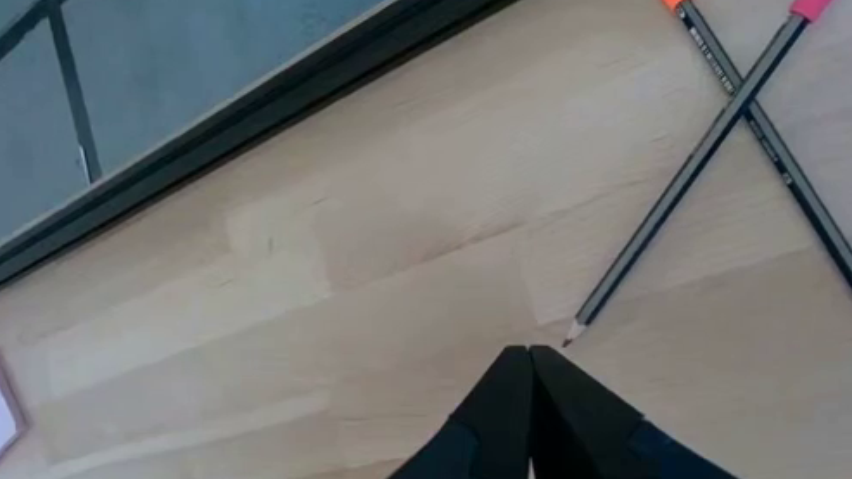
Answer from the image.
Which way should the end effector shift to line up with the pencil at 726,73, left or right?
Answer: right
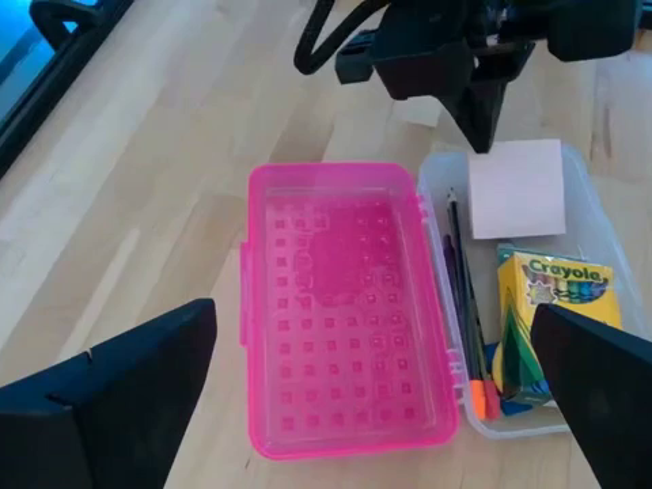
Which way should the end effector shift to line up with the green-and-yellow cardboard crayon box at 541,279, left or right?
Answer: right
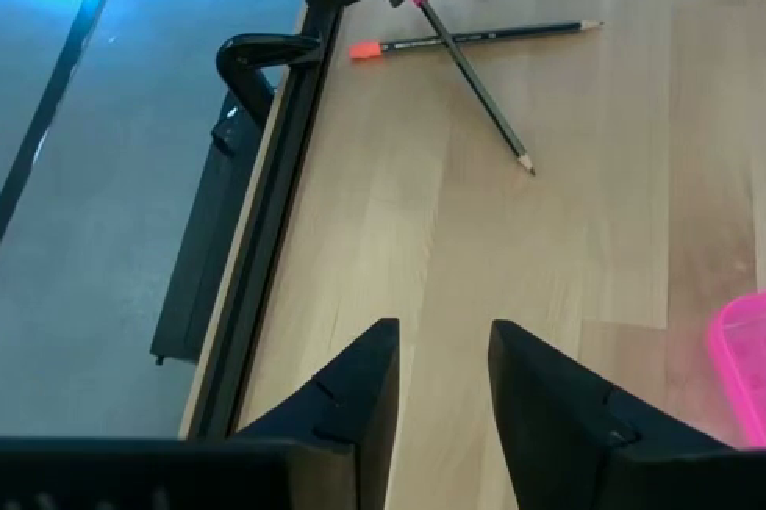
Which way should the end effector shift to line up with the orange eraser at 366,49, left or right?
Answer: left
